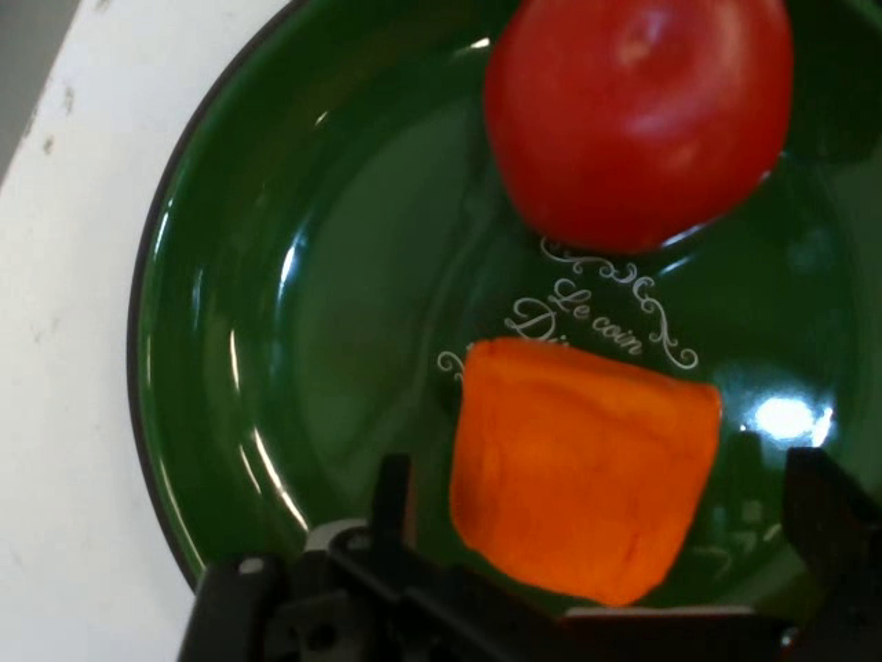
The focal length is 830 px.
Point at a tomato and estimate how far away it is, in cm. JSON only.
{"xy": [637, 119], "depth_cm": 17.5}
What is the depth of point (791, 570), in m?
0.217
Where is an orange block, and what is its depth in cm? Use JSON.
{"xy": [579, 475], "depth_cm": 17.5}
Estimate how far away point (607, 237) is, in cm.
19.8
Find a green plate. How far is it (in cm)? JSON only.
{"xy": [276, 360], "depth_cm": 24.7}
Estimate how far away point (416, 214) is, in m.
0.244
